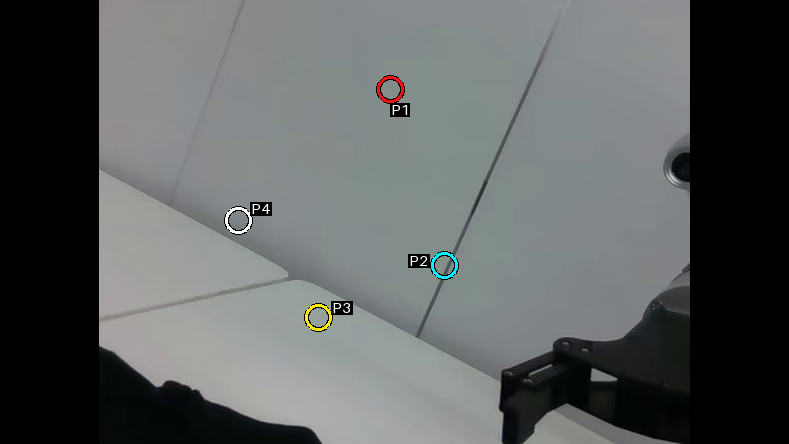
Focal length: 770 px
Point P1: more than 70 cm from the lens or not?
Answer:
Yes
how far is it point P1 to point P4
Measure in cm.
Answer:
25.8 cm
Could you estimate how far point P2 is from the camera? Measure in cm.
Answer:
90.7 cm
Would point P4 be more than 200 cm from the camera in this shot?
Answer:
No
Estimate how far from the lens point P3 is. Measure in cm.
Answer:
82.0 cm
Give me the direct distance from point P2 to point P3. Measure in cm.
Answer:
17.2 cm
